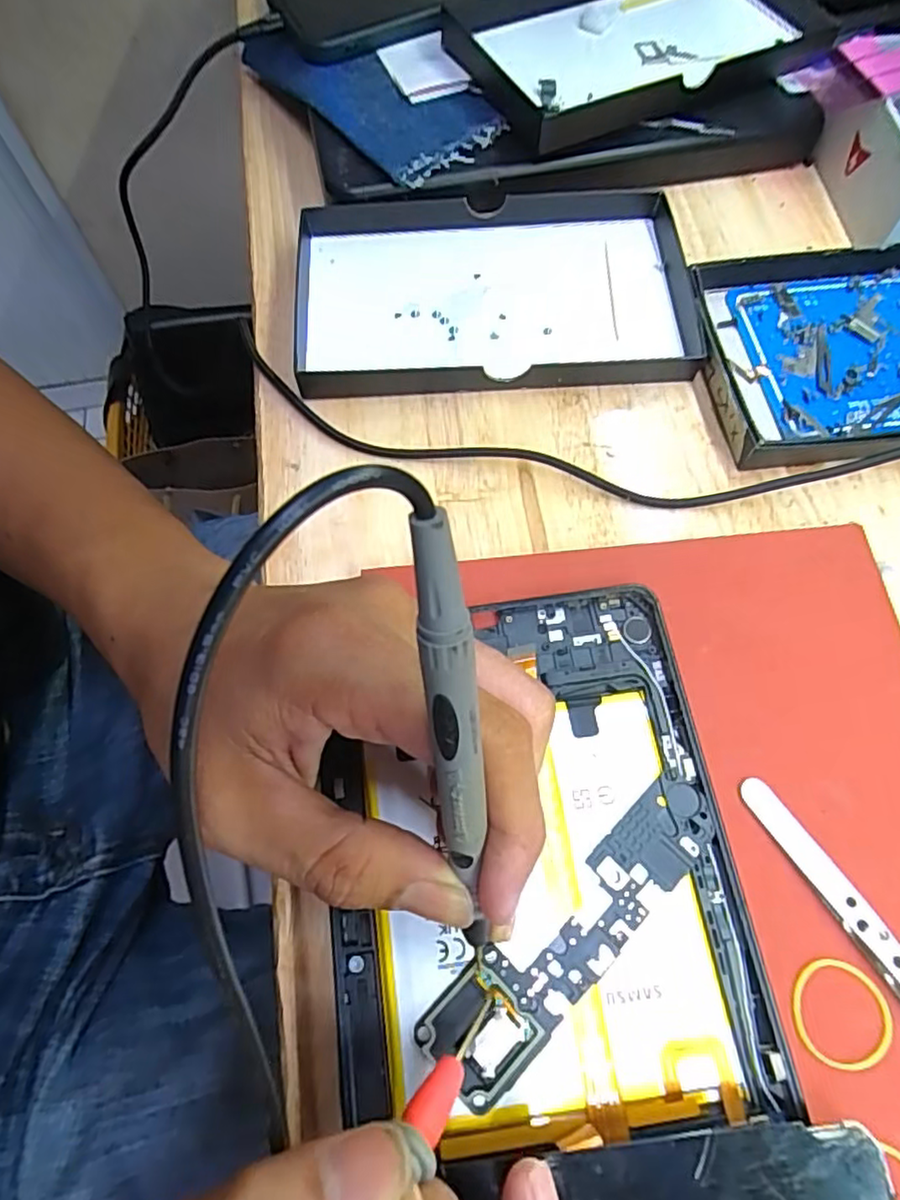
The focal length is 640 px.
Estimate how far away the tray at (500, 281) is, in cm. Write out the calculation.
Edges: (294, 307), (693, 286)
True size: about 18.5 cm
Apparent size = sqrt((693 - 294)^2 + (307 - 286)^2) = 400 px
Distance = focal length * true size / apparent size = 640 * 18.5 / 400 = 29.6 cm
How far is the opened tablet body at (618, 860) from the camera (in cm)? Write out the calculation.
Edges: (576, 592), (576, 1146)
True size: about 17.4 cm
Apparent size = 1146 - 592 = 554 px
Distance = focal length * true size / apparent size = 640 * 17.4 / 554 = 20.1 cm
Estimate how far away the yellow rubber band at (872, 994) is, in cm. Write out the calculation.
Edges: (841, 959), (841, 1072)
True size: about 3.3 cm
Apparent size = 1072 - 959 = 113 px
Distance = focal length * true size / apparent size = 640 * 3.3 / 113 = 18.7 cm
